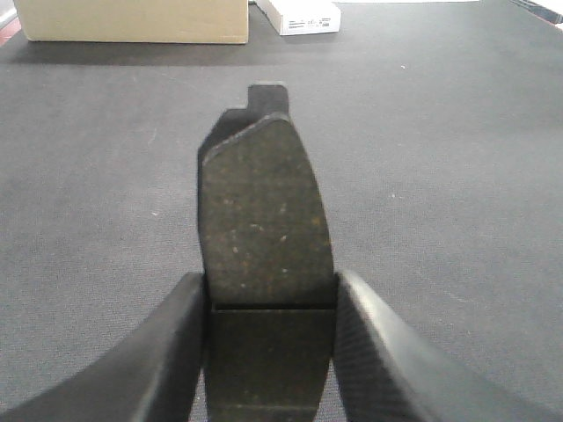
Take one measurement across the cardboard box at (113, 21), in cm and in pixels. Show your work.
True size: about 45.1 cm
Edge pixels: (20, 21), (247, 21)
Size in the image = 247 - 20 = 227 px
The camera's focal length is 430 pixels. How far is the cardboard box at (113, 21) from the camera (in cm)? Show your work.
Depth = focal length * true size / size in the image = 430 * 45.1 / 227 = 85.4 cm
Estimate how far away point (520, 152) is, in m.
0.605
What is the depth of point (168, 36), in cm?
90.6
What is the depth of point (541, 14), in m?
1.168
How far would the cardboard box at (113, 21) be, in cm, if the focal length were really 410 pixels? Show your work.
Depth = focal length * true size / size in the image = 410 * 45.1 / 227 = 81.5 cm
